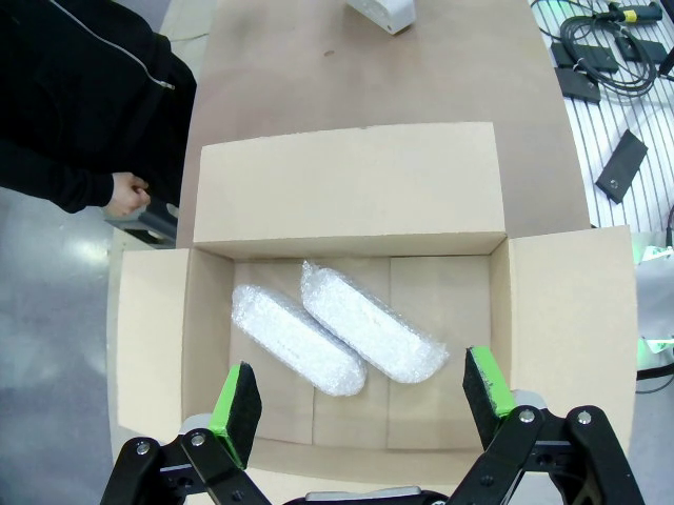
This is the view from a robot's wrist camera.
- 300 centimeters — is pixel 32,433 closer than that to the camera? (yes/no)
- Yes
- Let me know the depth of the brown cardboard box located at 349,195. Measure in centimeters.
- 39.0 centimeters
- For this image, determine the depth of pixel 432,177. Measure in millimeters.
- 374 millimeters
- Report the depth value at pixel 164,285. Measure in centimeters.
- 42.3 centimeters
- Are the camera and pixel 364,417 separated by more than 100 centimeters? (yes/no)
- No
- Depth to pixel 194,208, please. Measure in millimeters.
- 554 millimeters
